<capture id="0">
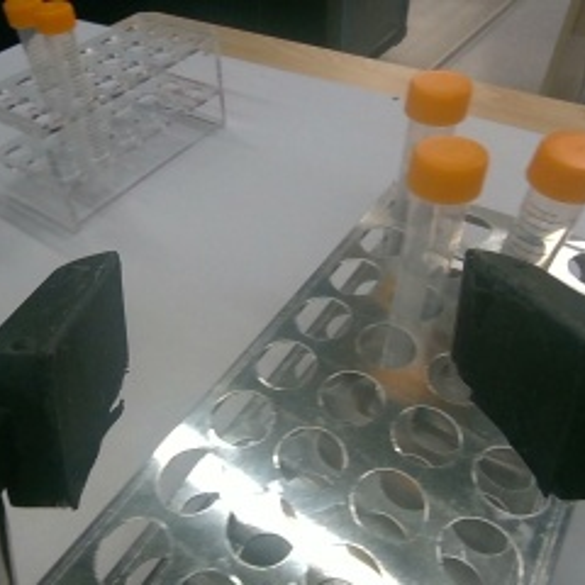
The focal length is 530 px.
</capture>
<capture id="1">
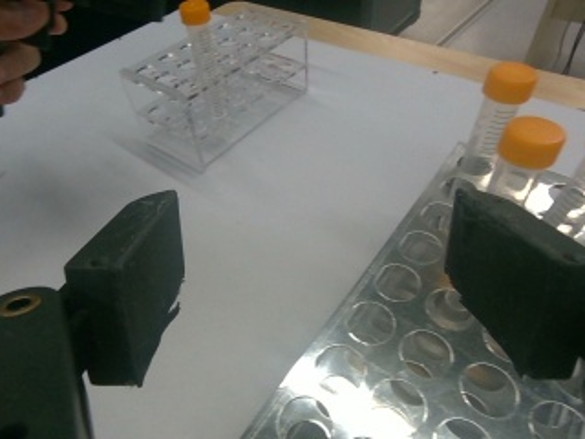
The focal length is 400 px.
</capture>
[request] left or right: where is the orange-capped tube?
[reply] right
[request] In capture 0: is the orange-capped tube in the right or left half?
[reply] right
